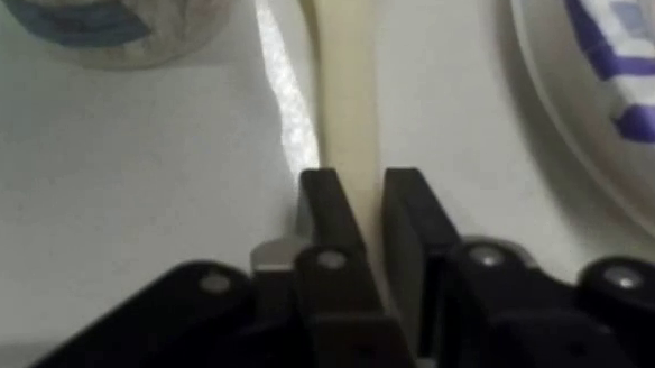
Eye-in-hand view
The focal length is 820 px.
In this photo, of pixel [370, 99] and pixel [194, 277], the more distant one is pixel [370, 99].
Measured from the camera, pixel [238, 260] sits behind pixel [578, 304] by 4.7 cm.
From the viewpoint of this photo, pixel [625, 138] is 17.0 cm away.
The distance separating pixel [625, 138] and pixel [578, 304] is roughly 5.3 cm.
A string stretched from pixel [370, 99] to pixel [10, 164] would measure 8.2 cm.
